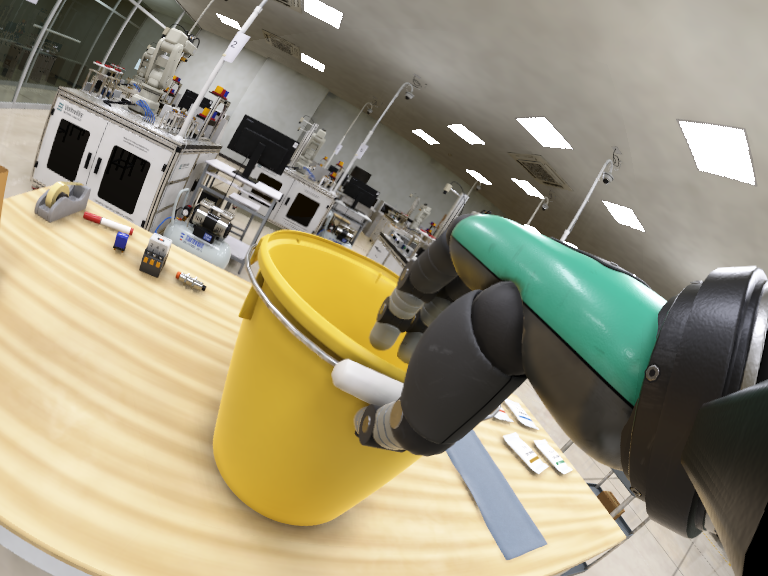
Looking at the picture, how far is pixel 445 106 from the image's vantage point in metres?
4.69

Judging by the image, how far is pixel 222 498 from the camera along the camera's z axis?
0.28m

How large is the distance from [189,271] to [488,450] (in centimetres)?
80.8

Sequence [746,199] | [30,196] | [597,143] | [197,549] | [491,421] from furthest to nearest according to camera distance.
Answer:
[597,143] → [746,199] → [491,421] → [30,196] → [197,549]

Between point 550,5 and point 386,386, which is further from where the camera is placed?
point 550,5

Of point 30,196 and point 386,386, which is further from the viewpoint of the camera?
point 30,196

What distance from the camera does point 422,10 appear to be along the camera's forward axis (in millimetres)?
2370

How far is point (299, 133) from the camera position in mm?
7975

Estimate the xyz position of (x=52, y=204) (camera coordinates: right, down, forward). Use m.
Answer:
(-0.684, -0.172, 0.420)

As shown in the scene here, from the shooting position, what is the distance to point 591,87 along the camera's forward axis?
2.03 metres

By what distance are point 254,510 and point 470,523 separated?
1.169 feet

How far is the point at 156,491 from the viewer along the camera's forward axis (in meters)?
0.24

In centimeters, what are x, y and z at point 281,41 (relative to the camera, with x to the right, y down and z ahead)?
(-205.6, -494.4, 512.1)

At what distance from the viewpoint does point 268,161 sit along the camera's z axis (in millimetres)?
2429

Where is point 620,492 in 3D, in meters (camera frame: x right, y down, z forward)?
(2.925, 2.529, 2.789)

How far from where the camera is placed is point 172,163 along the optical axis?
5.709 feet

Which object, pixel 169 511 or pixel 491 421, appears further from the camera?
pixel 491 421

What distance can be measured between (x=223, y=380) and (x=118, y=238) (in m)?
0.38

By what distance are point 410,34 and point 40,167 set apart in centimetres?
383.1

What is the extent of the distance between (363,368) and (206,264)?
0.69 meters

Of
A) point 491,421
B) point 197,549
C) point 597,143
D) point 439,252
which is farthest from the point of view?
point 597,143

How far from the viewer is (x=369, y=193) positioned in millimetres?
5151

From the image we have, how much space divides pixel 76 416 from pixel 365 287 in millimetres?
412
